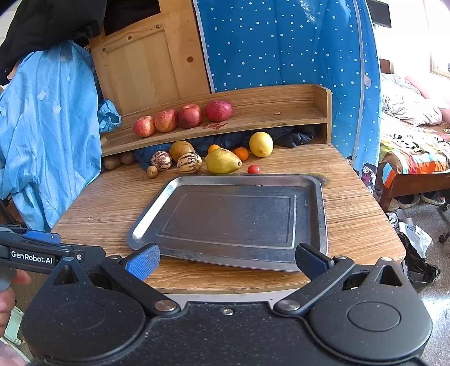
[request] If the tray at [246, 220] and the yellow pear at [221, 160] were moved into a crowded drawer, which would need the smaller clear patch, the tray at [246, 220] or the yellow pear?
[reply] The yellow pear.
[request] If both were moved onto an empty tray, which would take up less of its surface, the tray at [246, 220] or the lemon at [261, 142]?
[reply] The lemon.
